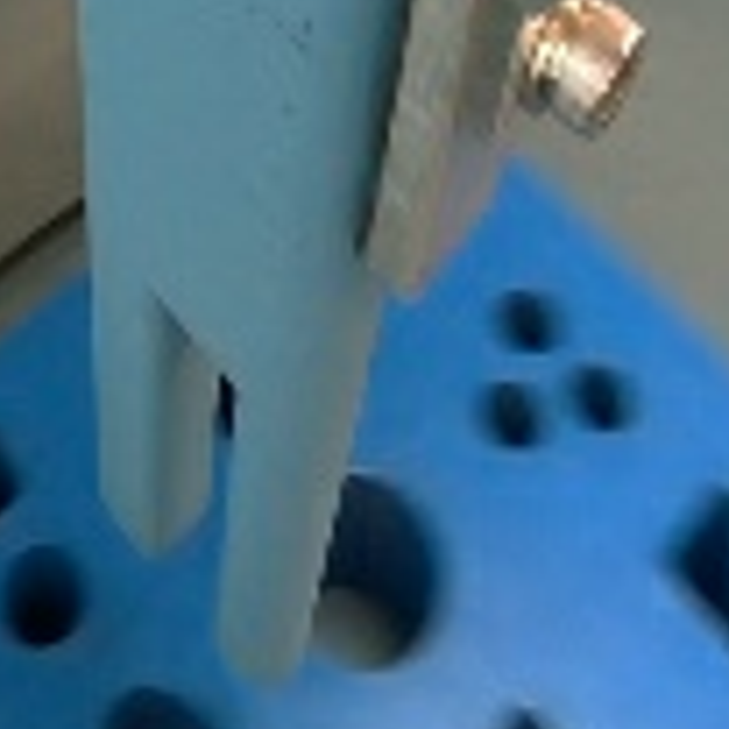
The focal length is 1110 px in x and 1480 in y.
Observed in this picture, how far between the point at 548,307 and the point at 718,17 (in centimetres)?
20.5

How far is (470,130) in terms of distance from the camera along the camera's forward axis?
0.123 metres

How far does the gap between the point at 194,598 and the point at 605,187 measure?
232mm

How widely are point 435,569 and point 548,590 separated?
0.096 ft

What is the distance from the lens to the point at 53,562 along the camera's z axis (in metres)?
0.294

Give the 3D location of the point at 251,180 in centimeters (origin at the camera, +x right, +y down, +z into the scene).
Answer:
(-1.5, -1.9, 14.8)

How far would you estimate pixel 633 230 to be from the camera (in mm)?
441

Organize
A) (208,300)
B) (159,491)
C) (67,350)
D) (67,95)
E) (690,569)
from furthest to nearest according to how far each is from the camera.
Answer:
(67,95) > (690,569) > (67,350) > (159,491) > (208,300)

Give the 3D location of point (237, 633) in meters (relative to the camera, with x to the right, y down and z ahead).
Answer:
(-0.027, 0.041, 0.230)

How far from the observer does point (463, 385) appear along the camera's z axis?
13.06 inches

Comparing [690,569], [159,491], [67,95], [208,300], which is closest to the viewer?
[208,300]

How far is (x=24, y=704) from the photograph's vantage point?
0.884 ft

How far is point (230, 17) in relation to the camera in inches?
5.22

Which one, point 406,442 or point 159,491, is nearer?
point 159,491

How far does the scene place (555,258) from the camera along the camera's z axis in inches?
14.10

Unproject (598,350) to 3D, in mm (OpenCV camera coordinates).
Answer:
(68, -4, 344)

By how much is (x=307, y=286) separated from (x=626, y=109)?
34.3cm

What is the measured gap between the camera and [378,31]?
120 mm

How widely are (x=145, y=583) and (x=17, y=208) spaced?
0.466ft

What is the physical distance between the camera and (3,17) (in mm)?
368

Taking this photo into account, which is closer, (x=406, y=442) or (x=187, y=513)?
(x=187, y=513)

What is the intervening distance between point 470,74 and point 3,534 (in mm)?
212
